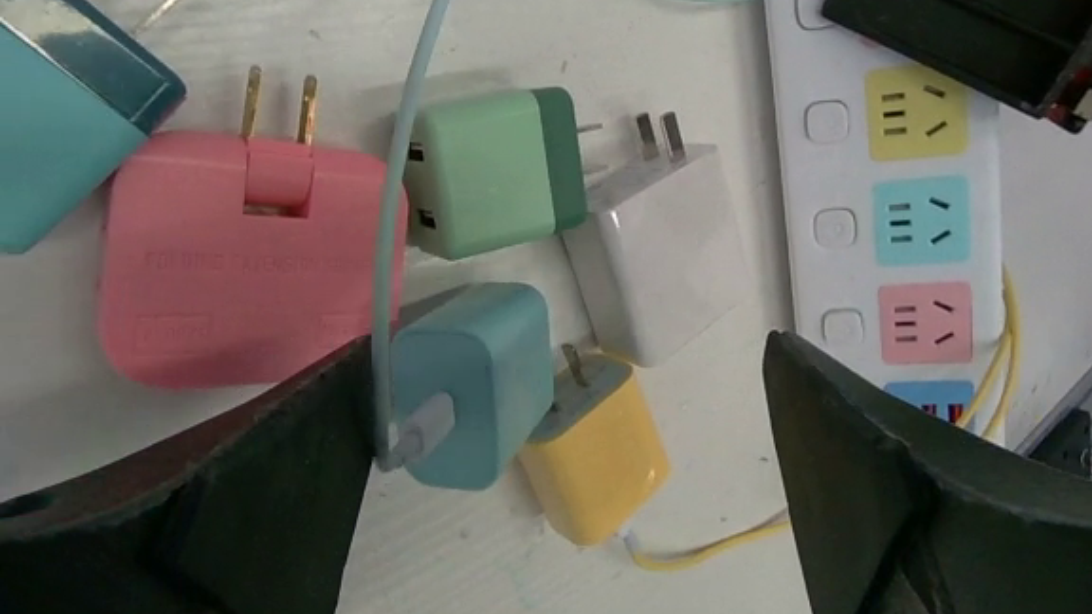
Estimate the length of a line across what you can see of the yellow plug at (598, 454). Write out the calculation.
True size: about 5.6 cm
Edge pixels: (565, 537), (633, 369)
Apparent size = sqrt((633 - 565)^2 + (537 - 369)^2) = 181 px
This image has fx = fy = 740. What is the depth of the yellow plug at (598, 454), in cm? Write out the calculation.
Depth = focal length * true size / apparent size = 740 * 5.6 / 181 = 22.9 cm
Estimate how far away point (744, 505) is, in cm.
31.5
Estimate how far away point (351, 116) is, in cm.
19.3
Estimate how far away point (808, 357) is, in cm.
12.4
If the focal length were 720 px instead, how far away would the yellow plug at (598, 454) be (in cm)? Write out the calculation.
Depth = focal length * true size / apparent size = 720 * 5.6 / 181 = 22.3 cm
